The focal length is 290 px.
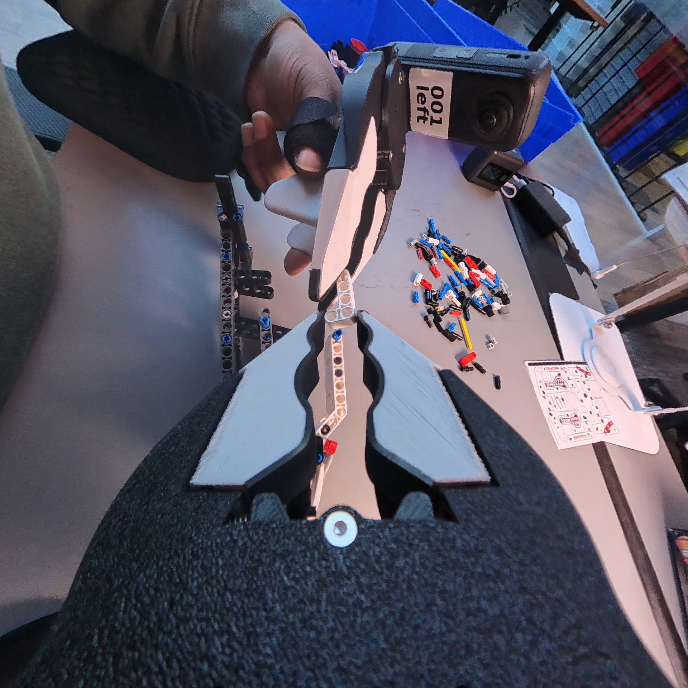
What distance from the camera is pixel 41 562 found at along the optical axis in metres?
0.150

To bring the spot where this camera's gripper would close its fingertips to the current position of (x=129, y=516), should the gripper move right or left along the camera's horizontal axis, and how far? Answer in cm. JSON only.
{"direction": "left", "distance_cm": 4.2}

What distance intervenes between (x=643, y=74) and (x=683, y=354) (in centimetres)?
360.9

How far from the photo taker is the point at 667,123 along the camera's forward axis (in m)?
3.259

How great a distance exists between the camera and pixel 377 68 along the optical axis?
149mm

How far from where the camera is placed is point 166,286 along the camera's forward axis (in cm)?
23.1

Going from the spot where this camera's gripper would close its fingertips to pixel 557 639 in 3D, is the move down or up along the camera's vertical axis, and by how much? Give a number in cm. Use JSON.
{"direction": "down", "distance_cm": 5.6}

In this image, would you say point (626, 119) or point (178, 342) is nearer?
point (178, 342)

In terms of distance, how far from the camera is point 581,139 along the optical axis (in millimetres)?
3548

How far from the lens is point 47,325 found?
0.624 ft

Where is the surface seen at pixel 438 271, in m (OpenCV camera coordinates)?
(0.123, -0.094, 0.374)

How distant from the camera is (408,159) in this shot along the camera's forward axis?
451mm

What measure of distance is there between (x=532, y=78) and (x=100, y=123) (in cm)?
33.0

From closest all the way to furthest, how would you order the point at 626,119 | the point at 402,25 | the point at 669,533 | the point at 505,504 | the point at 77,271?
the point at 505,504 → the point at 77,271 → the point at 669,533 → the point at 402,25 → the point at 626,119

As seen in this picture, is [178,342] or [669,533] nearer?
[178,342]

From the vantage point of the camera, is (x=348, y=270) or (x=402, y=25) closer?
(x=348, y=270)

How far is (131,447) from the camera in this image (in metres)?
0.183

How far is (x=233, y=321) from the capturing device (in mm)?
184

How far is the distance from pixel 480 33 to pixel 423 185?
16.10 inches

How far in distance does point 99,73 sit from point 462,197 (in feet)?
1.524

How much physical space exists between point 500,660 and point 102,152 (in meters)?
0.380

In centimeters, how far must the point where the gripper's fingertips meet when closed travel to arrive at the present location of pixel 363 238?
5.6

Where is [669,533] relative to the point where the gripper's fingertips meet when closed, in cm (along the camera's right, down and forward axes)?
(39.2, 24.2, 19.5)

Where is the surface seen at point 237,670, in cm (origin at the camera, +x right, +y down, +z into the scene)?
(-1.4, 4.2, 3.8)

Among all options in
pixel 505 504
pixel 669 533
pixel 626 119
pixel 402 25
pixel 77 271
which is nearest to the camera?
pixel 505 504

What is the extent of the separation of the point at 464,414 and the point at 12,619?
0.762ft

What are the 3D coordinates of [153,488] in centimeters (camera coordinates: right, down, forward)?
(-4.1, 3.1, 6.2)
